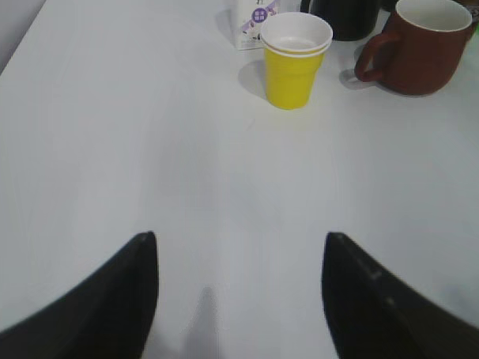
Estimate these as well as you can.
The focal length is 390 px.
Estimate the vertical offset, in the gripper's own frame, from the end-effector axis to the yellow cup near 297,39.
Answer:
up: 0.043 meters
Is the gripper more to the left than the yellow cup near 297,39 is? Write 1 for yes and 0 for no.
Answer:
1
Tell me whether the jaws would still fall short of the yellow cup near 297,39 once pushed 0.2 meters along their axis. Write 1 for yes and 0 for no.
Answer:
1
